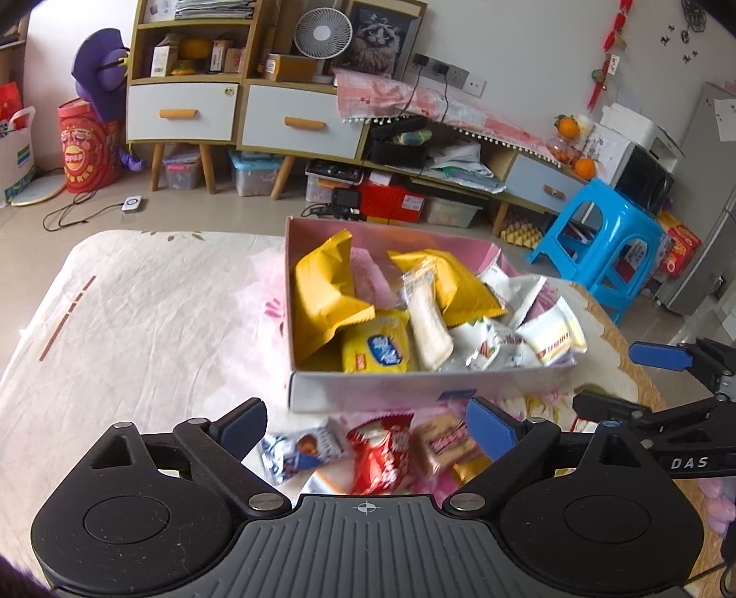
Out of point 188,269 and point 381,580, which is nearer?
point 381,580

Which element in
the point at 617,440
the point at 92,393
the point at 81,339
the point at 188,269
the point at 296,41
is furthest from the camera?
the point at 296,41

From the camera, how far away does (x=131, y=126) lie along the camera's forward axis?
2.467 ft

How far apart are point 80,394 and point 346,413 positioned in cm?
20.6

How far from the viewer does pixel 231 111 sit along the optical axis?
81.6 centimetres

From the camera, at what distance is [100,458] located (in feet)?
0.213

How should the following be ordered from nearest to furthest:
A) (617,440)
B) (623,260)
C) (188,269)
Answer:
(617,440) < (188,269) < (623,260)

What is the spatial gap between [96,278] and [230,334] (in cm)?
16.5

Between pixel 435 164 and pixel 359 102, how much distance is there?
33.9cm

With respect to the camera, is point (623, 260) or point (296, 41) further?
point (623, 260)

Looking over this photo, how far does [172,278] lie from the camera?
288mm

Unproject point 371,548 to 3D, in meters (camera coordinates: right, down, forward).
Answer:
(0.001, 0.038, 0.047)

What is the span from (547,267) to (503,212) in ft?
0.977

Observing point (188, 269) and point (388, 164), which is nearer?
point (188, 269)

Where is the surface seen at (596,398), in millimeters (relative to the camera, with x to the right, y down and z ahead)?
(132, 46, 163)

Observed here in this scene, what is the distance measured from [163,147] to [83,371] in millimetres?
1023

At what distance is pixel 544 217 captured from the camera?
132.6cm

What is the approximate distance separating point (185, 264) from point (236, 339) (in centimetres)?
11.2

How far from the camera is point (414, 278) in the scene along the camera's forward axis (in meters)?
0.325

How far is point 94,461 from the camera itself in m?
0.063

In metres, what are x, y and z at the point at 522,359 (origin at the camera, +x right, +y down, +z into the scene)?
(0.131, 0.035, 0.270)

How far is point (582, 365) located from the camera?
355mm

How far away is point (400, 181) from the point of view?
3.676ft
